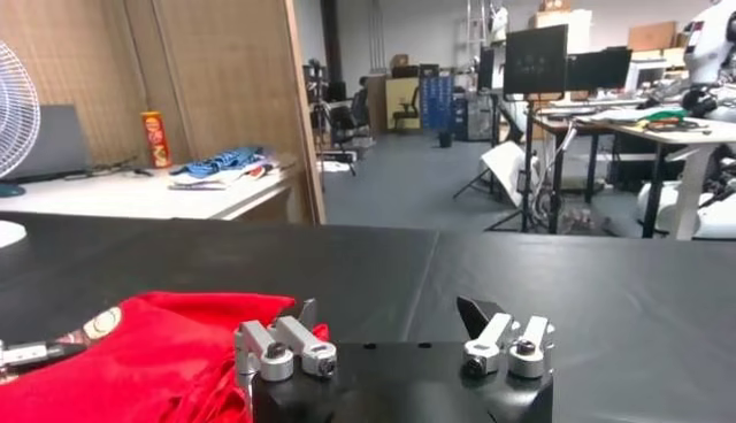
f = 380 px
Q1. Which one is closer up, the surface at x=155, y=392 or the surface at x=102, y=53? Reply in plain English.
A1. The surface at x=155, y=392 is closer.

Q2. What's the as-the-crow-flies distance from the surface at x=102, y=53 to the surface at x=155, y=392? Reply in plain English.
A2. Roughly 5.5 ft in a straight line.

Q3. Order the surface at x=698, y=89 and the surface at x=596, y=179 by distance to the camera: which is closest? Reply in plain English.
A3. The surface at x=698, y=89 is closer.

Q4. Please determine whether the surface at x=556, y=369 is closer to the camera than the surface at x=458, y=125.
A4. yes

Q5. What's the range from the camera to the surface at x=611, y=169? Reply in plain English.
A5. Looks like 11.1 ft.

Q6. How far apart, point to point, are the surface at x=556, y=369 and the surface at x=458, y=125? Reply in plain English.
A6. Roughly 20.1 ft.

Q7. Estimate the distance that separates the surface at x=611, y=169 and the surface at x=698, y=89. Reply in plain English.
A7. Around 4.4 ft, point to point.

